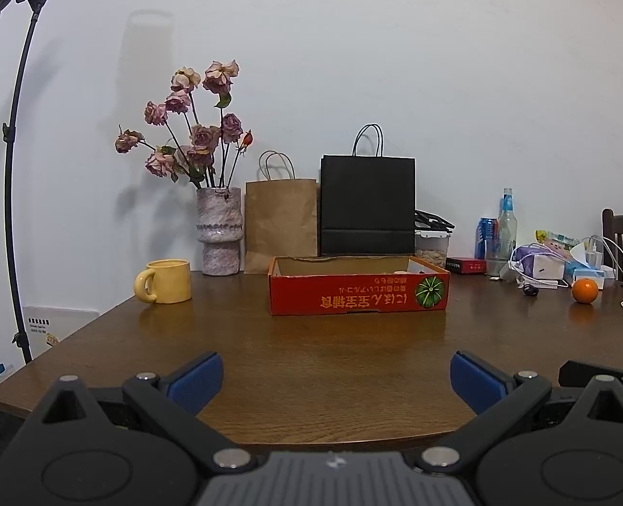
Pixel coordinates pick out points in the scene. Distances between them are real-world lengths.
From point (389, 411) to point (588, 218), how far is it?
4.067ft

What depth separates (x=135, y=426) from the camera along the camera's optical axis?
8.3 centimetres

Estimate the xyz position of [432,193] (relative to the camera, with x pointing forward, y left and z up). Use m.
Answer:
(1.037, -0.368, 0.185)

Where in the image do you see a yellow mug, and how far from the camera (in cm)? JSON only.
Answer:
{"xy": [164, 281], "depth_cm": 66.9}

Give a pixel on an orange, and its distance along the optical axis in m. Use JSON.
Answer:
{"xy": [585, 291], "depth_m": 0.606}

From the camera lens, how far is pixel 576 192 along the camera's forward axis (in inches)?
40.32

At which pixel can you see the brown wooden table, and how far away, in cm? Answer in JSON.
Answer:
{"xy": [321, 353], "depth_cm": 44.7}

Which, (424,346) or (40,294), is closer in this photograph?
(424,346)

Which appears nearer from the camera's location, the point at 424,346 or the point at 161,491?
the point at 161,491

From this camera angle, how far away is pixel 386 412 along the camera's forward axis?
1.013ft

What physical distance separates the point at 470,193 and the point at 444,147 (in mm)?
166

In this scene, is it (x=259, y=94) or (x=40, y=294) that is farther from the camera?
(x=40, y=294)

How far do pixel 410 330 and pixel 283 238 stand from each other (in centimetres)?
53.4

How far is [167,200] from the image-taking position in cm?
104.4

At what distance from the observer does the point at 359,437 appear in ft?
0.892

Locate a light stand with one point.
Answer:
(9, 137)

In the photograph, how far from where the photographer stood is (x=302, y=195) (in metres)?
0.980

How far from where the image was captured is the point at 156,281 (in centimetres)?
66.7

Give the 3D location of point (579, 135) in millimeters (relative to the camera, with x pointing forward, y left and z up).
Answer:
(996, -982, 454)

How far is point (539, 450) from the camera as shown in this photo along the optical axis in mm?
50

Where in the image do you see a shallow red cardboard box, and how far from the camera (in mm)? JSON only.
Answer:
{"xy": [359, 292], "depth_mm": 610}

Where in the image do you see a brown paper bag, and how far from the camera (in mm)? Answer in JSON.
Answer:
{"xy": [281, 224], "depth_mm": 984}

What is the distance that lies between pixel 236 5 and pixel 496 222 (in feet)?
3.627
